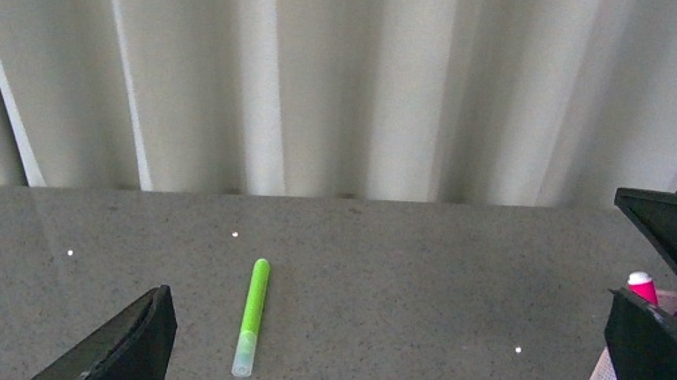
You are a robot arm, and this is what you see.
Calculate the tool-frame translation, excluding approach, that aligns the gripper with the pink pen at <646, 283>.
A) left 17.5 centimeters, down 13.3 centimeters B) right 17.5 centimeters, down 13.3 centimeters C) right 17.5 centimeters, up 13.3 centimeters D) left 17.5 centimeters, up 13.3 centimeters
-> B)
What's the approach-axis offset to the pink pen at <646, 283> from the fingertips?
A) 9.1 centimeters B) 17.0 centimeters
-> B)
